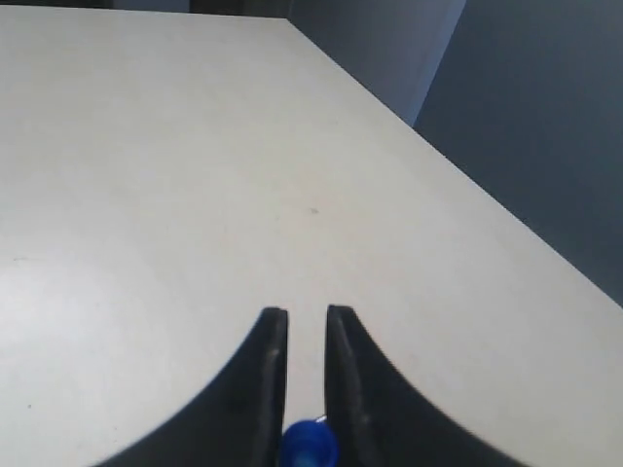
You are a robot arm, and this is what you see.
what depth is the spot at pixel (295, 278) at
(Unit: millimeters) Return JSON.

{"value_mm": 334}

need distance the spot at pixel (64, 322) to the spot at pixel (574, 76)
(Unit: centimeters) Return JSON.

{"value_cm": 71.6}

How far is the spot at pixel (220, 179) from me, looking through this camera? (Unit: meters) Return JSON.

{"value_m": 0.400}

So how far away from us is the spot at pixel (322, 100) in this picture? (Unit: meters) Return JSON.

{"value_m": 0.558}

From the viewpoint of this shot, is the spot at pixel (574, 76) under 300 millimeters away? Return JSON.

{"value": false}

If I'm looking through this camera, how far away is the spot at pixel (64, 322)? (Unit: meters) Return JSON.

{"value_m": 0.268}

